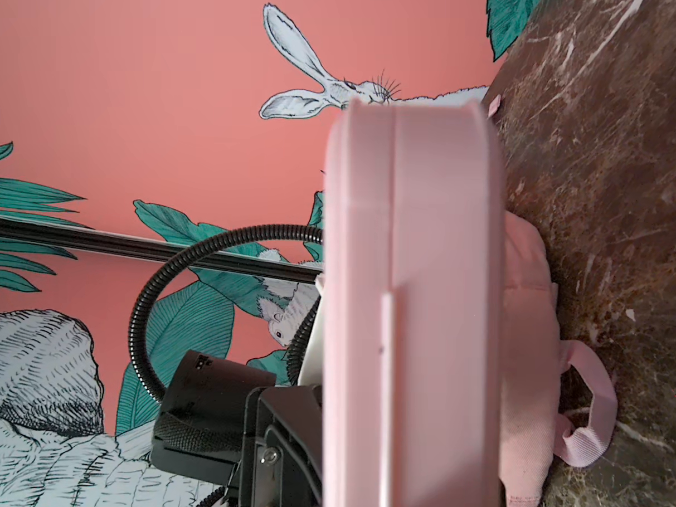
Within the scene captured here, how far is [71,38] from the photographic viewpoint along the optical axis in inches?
22.16

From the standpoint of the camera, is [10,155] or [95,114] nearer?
[95,114]

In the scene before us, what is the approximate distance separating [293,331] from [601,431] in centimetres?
83.3

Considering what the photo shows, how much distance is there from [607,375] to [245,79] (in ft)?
1.81

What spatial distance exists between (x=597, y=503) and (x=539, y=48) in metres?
0.37

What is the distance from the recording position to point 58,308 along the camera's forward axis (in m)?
0.91

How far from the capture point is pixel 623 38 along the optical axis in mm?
242

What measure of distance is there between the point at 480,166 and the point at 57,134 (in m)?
0.82

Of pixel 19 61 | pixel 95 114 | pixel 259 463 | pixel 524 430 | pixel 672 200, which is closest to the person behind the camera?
pixel 259 463

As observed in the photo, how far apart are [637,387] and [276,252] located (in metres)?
0.85

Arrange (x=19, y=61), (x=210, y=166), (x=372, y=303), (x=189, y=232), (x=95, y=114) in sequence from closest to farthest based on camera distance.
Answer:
1. (x=372, y=303)
2. (x=19, y=61)
3. (x=95, y=114)
4. (x=210, y=166)
5. (x=189, y=232)

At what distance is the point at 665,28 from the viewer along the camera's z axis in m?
0.21

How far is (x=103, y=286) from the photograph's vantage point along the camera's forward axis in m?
0.95

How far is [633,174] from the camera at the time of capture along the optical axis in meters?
0.21

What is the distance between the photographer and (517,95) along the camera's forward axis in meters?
0.38

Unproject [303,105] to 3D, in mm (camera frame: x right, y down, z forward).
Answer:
(-44, -200, 594)

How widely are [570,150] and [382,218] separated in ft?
0.96

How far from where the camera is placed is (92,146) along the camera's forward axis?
730 mm

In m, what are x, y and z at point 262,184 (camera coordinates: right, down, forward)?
(-0.133, -0.116, 0.759)

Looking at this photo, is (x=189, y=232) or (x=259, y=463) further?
(x=189, y=232)

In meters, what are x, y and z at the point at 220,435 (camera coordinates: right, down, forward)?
(-0.067, 0.102, 0.230)

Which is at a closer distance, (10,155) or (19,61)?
(19,61)

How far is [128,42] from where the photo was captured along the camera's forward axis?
0.56 metres
